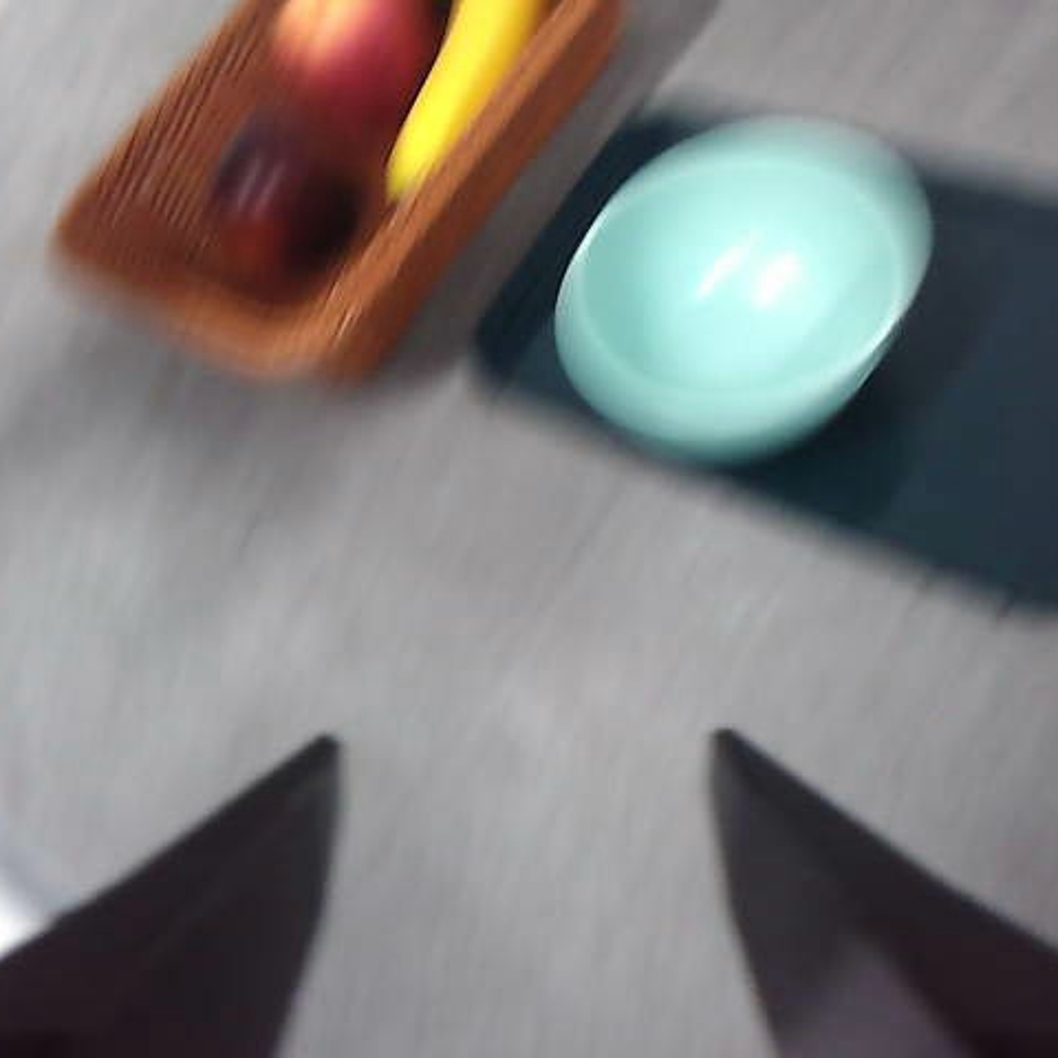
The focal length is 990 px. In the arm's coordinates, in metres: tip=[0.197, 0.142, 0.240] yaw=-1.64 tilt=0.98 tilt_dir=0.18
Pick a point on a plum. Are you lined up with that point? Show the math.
Plum: at (289, 192)
Where the gripper would land if it went straight down: (769, 1000)
Gap right in the image: about -0.160 m
Gap up in the image: about 0.325 m
Image right, in the arm's axes = (cos(yaw), sin(yaw)) = (cos(-1.64), sin(-1.64)) = (-0.069, -0.998)
Image up, in the arm's axes = (-sin(yaw), cos(yaw)) = (0.998, -0.069)
Move = gap right * image right + gap up * image up = -0.160 * (-0.069, -0.998) + 0.325 * (0.998, -0.069) = (0.335, 0.137) m
Goal = tip + move = (0.197, 0.142) + (0.335, 0.137) = (0.532, 0.279) m
Length of the move = sqrt(0.335^2 + 0.137^2) = 0.362 m
Lined up (within 0.02 m)? 0.362 >= 0.02, so no
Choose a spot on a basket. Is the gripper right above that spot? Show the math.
Basket: at (351, 309)
Where the gripper would land if it went straight down: (769, 1000)
Gap right in the image: about -0.122 m
Gap up in the image: about 0.245 m
Image right, in the arm's axes = (cos(yaw), sin(yaw)) = (cos(-1.64), sin(-1.64)) = (-0.069, -0.998)
Image up, in the arm's axes = (-sin(yaw), cos(yaw)) = (0.998, -0.069)
Move = gap right * image right + gap up * image up = -0.122 * (-0.069, -0.998) + 0.245 * (0.998, -0.069) = (0.253, 0.105) m
Goal = tip + move = (0.197, 0.142) + (0.253, 0.105) = (0.450, 0.247) m
Length of the move = sqrt(0.253^2 + 0.105^2) = 0.274 m
Lined up (within 0.02 m)? 0.274 >= 0.02, so no
